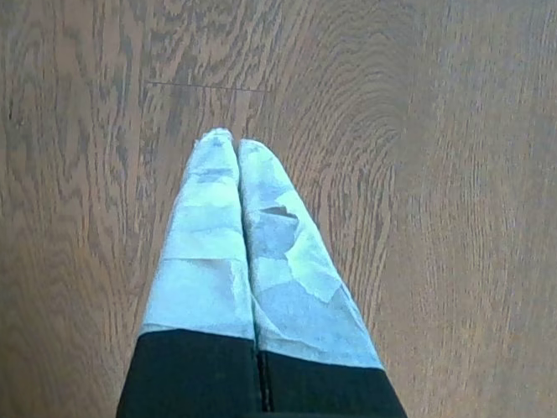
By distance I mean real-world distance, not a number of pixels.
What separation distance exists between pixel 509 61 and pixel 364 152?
177 millimetres

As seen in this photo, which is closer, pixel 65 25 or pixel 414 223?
pixel 65 25

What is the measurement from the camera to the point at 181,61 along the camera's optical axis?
537 mm

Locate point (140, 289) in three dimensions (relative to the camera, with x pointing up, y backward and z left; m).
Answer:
(-0.086, -0.569, 0.149)

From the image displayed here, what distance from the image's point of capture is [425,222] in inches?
24.21

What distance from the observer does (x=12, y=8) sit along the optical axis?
1.630 ft

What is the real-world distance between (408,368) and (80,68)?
482 mm

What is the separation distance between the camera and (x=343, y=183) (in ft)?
1.935

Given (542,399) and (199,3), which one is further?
(542,399)

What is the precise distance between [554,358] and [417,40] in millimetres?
389

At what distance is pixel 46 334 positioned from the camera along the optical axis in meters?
0.555

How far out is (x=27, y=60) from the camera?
507 millimetres

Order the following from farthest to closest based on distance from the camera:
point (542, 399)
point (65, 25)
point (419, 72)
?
point (542, 399), point (419, 72), point (65, 25)

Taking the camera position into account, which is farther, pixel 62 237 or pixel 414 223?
pixel 414 223

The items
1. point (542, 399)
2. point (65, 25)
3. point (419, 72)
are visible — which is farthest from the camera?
point (542, 399)

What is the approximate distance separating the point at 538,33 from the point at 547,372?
0.373 m

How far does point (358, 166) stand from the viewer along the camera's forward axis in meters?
0.590

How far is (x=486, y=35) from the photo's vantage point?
23.32 inches

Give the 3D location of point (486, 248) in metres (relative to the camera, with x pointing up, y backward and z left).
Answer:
(-0.042, -0.634, -0.221)

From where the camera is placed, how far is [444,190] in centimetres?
61.3

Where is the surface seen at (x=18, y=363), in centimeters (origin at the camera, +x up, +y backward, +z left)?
(-16.9, -55.4, 28.2)

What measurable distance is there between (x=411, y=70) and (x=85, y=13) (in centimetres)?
34.0

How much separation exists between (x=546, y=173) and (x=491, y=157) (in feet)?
0.209
